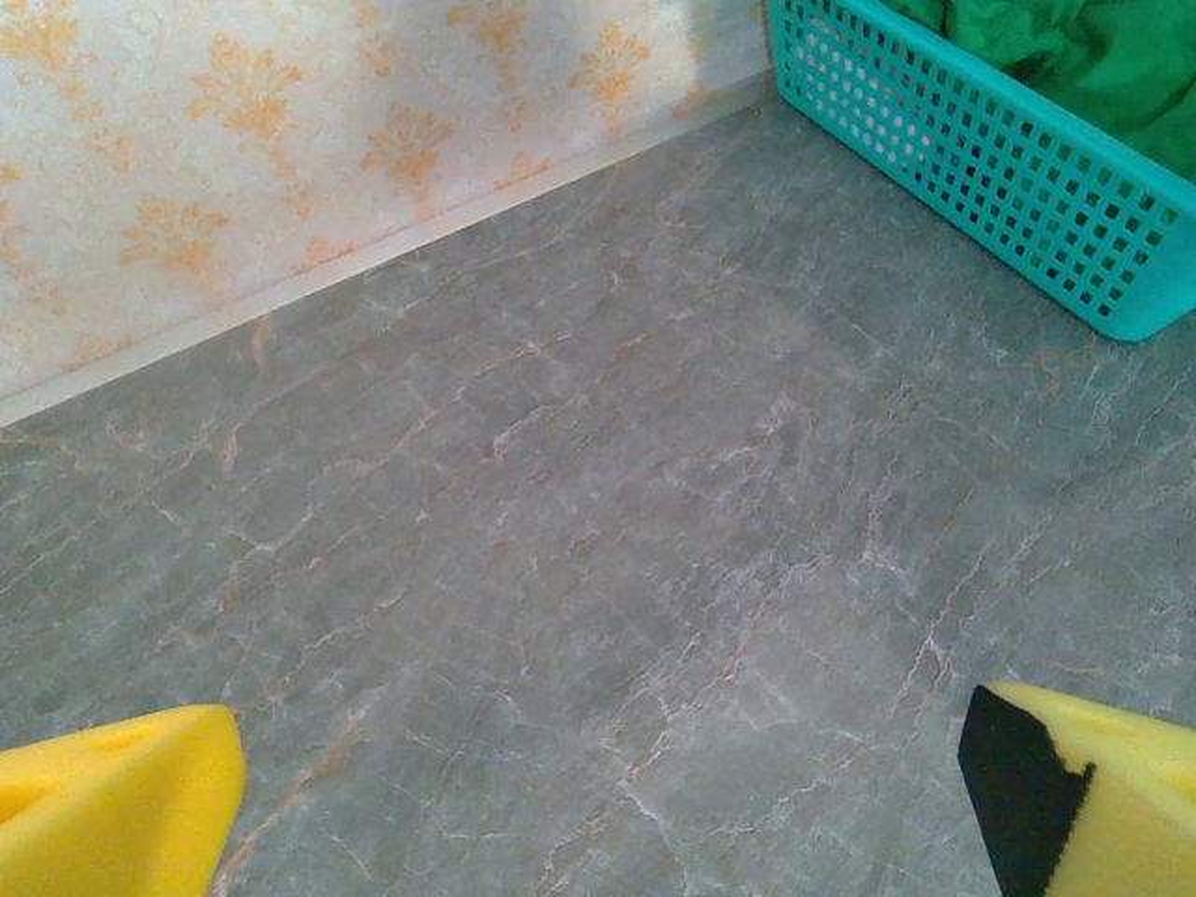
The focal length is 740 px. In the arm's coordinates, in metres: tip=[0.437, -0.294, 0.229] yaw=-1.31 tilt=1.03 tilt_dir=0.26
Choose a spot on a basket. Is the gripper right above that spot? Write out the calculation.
Basket: at (970, 159)
Spot straight below the gripper: (607, 858)
Gap right in the picture ≈ 0.195 m
Gap up in the picture ≈ 0.311 m
Picture right, in the arm's axes = (cos(yaw), sin(yaw)) = (cos(-1.31), sin(-1.31)) = (0.258, -0.966)
Picture up, in the arm's axes = (-sin(yaw), cos(yaw)) = (0.966, 0.258)
Move = gap right × picture right + gap up × picture up = 0.195 × (0.258, -0.966) + 0.311 × (0.966, 0.258) = (0.351, -0.108) m
New position = tip + move = (0.437, -0.294) + (0.351, -0.108) = (0.788, -0.402) m
Length of the move = √(0.351² + (-0.108)²) = 0.367 m
Lined up (within 0.02 m)? 0.367 ≥ 0.02, so no
